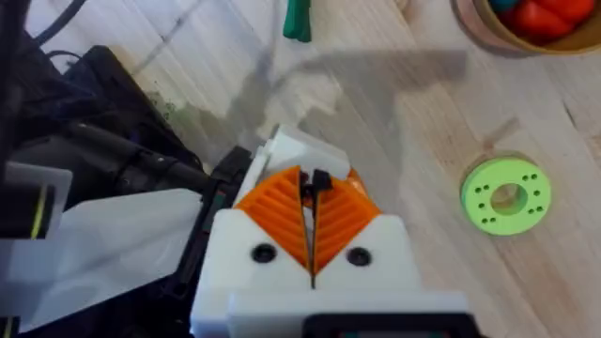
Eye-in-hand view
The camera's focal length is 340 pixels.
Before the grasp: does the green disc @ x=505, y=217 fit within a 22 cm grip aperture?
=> yes
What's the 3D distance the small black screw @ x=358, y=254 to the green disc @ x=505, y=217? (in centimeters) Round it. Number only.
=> 31
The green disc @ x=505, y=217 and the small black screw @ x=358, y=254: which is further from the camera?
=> green disc
